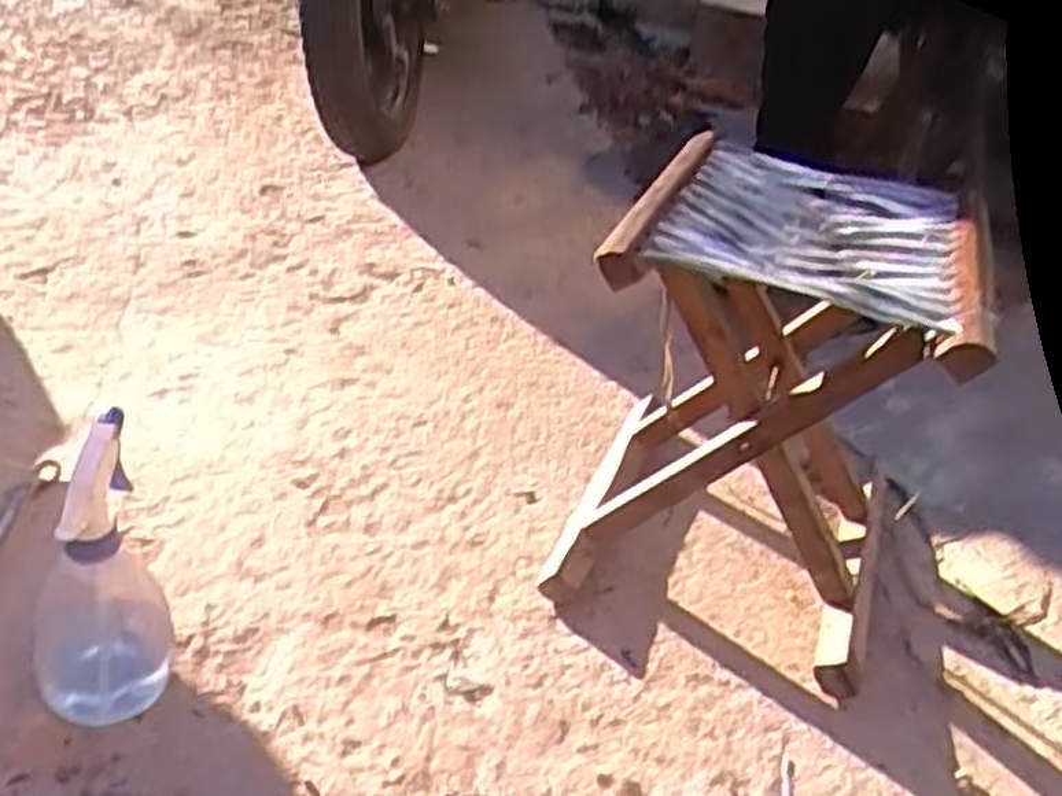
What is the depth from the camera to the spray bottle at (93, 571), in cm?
62.6
